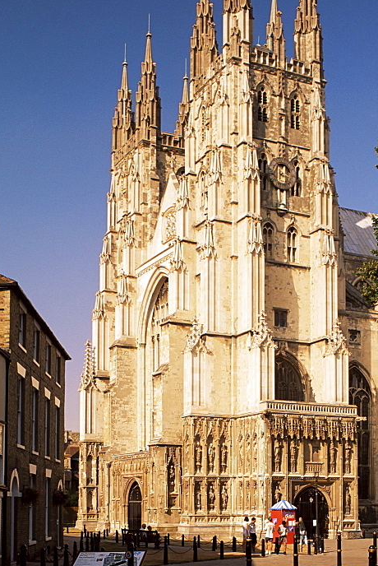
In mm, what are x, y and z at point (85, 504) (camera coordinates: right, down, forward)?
(-7790, 16735, 66783)

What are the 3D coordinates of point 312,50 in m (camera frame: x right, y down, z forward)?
(9.16, -17.20, 65.28)

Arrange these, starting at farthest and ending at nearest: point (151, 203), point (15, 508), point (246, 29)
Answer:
point (151, 203)
point (246, 29)
point (15, 508)

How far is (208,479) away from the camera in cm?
5326

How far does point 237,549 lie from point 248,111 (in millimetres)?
29230

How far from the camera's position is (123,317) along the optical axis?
68.4 meters

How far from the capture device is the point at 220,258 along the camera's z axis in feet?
186

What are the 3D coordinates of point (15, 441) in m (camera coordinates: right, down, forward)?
(-5.35, 4.87, 27.24)

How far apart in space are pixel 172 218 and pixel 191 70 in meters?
12.0

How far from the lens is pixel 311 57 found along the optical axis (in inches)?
2565

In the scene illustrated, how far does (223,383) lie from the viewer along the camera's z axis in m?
55.4

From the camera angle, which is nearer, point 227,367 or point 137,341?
point 227,367

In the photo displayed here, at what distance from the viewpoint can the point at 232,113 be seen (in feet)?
195

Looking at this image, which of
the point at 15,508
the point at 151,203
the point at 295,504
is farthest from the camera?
the point at 151,203

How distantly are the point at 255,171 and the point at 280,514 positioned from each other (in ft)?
81.7

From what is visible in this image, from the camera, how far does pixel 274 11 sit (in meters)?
67.5

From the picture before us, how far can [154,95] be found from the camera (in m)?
78.0

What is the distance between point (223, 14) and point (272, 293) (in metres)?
20.2

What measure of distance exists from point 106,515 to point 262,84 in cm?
3347

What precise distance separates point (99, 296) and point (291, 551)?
38.4m

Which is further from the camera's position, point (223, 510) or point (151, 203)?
point (151, 203)

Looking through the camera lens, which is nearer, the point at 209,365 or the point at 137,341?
the point at 209,365

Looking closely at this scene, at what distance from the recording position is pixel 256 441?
51.8 metres
